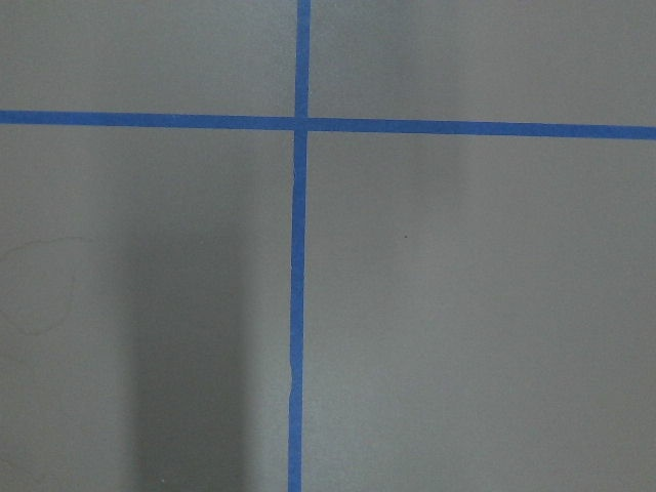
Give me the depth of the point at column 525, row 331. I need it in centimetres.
35.9 centimetres

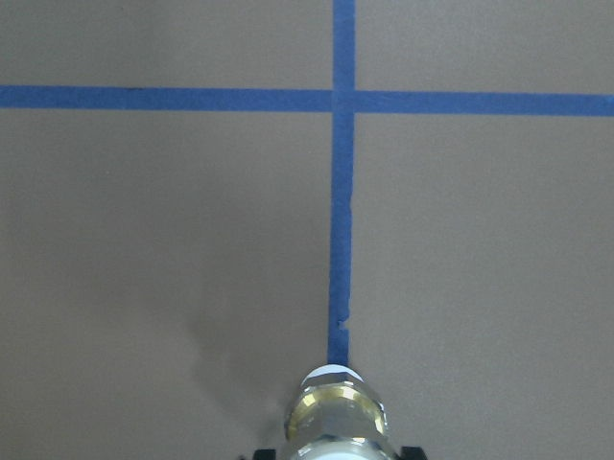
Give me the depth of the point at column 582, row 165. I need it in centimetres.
20.4 centimetres

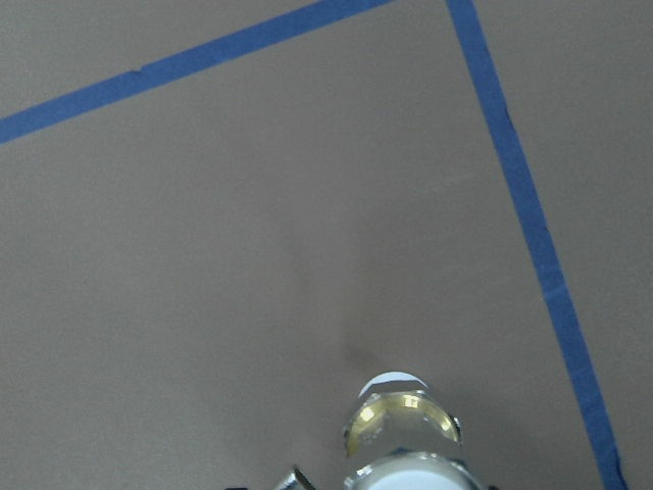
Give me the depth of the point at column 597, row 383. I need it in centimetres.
19.7 centimetres

